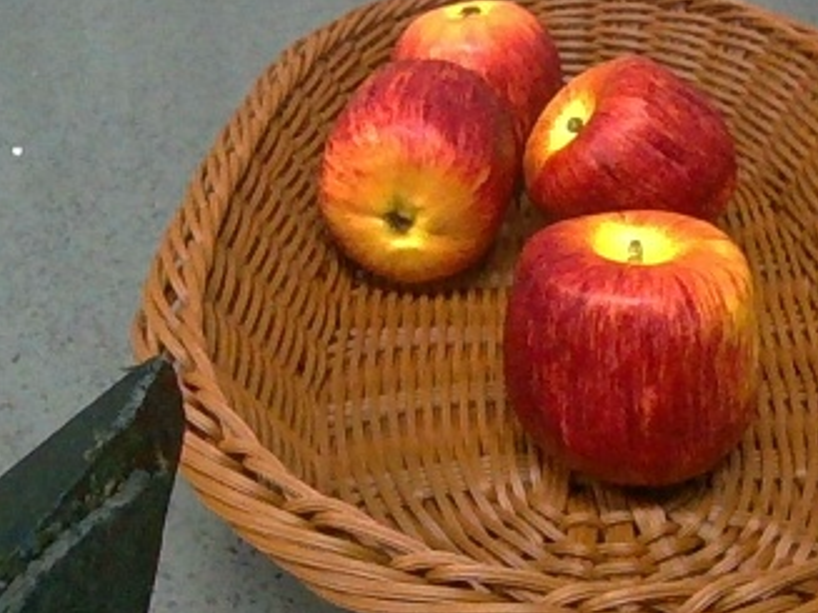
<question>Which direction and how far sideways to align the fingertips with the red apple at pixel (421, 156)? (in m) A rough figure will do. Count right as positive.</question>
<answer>-0.03</answer>
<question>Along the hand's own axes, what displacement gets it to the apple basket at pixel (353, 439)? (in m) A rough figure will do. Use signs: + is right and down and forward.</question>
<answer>[-0.05, 0.13, 0.12]</answer>
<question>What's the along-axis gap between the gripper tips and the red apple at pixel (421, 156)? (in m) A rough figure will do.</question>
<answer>0.19</answer>
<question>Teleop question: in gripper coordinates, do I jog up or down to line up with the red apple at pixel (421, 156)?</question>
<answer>down</answer>
